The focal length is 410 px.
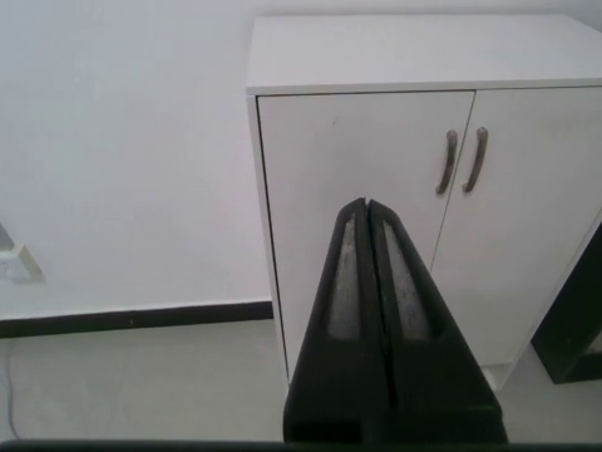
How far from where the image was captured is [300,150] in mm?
478

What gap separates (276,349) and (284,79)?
30.85 inches

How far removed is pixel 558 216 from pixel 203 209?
65.4 centimetres

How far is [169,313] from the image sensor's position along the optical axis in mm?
1076

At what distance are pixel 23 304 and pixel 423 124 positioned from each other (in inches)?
40.47

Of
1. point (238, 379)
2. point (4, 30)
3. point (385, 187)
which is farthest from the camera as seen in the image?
point (238, 379)

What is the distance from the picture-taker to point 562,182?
54.3cm

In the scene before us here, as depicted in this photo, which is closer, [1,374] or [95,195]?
[95,195]

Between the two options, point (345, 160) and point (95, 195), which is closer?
point (345, 160)

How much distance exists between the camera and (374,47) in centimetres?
51.7

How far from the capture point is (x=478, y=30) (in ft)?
1.887

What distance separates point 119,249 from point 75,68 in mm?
394

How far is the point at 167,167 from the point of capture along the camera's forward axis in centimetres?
80.9

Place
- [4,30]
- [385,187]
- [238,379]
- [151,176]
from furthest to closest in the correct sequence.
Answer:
1. [238,379]
2. [151,176]
3. [4,30]
4. [385,187]

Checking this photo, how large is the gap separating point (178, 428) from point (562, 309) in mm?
912

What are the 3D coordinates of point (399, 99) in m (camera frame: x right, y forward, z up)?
(0.109, 0.447, 0.139)

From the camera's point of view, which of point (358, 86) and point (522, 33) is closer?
point (358, 86)

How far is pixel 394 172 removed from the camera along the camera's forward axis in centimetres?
51.2

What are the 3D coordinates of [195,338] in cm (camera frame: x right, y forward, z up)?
(-27.2, 109.1, -29.1)

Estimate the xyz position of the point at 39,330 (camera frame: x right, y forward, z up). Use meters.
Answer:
(-0.655, 1.088, -0.264)

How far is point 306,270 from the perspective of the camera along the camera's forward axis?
616 millimetres

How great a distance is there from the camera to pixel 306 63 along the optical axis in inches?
18.69

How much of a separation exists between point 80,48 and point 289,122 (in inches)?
16.61
